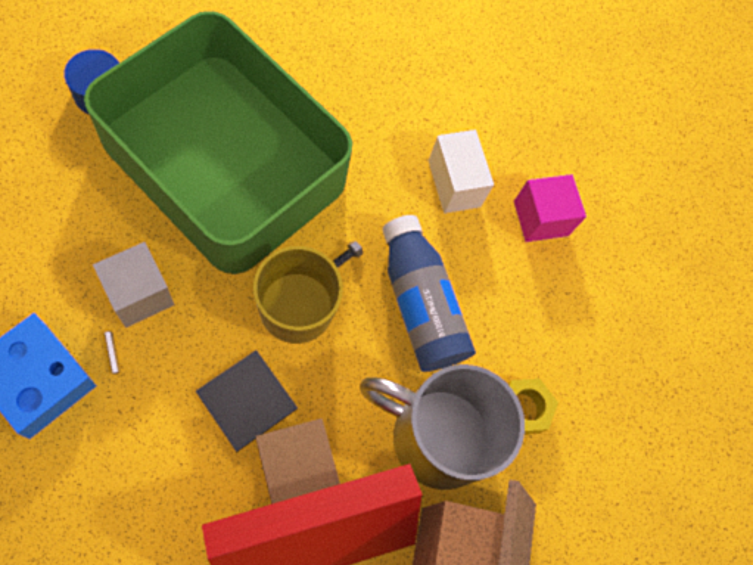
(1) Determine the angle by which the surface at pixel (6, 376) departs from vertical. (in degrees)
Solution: 90
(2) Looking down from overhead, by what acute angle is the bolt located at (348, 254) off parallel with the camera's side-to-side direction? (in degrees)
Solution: 41
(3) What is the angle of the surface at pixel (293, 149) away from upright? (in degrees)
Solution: 90
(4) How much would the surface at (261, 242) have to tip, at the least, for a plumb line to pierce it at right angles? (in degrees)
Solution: 90
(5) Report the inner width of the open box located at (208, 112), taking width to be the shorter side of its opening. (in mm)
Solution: 134
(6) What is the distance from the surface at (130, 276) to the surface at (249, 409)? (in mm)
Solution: 132
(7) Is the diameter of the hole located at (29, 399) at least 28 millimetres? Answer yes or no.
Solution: No.
